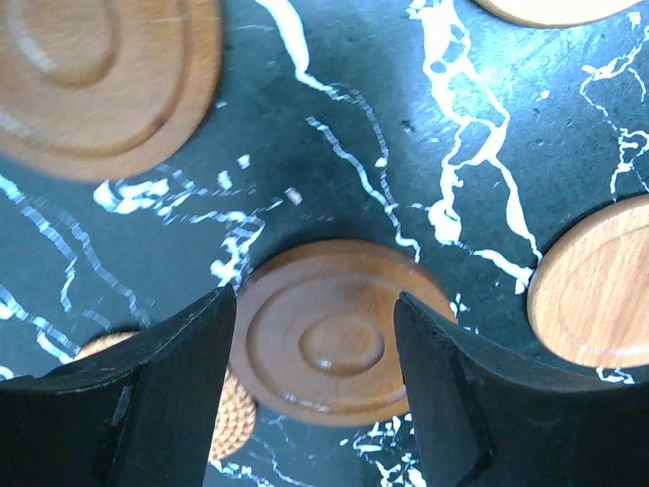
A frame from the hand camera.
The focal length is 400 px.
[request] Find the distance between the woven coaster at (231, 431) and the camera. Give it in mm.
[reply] The woven coaster at (231, 431) sits about 230 mm away.
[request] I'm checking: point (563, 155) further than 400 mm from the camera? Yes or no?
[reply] No
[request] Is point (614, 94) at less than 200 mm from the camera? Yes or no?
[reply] Yes
